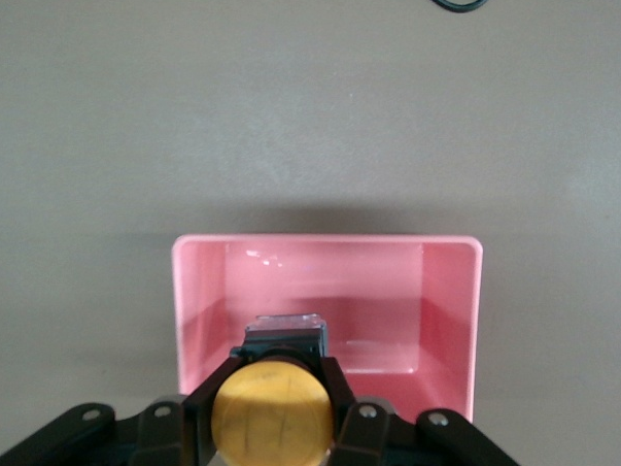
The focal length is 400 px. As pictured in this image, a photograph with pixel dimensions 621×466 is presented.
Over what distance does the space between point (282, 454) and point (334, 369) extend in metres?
0.033

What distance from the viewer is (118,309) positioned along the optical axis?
0.861 ft

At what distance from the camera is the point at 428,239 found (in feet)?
0.668

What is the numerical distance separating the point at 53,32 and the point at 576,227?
0.352m

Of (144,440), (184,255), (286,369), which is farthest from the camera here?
(184,255)

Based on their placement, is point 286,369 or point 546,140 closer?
point 286,369

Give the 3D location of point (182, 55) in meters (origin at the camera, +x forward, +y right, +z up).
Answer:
(0.244, -0.079, 0.109)

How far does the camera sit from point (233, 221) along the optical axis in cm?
25.6

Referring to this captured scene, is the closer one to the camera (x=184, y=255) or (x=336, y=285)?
(x=184, y=255)

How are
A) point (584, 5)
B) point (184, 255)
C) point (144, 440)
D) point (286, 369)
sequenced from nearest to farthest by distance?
1. point (144, 440)
2. point (286, 369)
3. point (184, 255)
4. point (584, 5)

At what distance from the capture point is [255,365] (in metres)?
0.132

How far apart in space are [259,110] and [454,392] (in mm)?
199

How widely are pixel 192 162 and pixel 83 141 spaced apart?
0.070m

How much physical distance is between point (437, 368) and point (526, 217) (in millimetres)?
113

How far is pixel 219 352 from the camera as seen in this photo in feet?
0.801

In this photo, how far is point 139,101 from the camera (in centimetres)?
24.7

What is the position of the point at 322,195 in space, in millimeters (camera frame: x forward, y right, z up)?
(254, 8, 24)

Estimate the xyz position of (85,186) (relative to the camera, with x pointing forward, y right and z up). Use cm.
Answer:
(25.3, -14.4, 3.0)

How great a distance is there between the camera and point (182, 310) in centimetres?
18.8

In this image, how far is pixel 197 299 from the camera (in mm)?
207

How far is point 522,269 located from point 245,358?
0.195 m

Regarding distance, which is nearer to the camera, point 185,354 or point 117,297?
point 185,354

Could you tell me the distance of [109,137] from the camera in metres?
0.250
